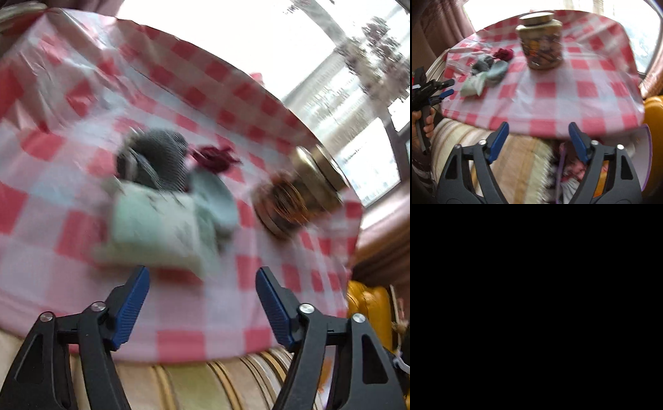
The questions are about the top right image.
Q1. From the viewpoint of this shot, is the spot at column 501, row 140 under 50 mm away?
A1. Nope

Q2. camera to the spot at column 521, row 36 distance pls
A2. Approximately 213 mm.

Q3. Quick check: how far is the spot at column 521, row 36 from the spot at column 579, row 25?
A3. Straight line: 346 mm.

Q4. Order the spot at column 459, row 84 and the spot at column 606, row 66 by distance to the camera: which is closest?
A4. The spot at column 606, row 66 is the nearer one.

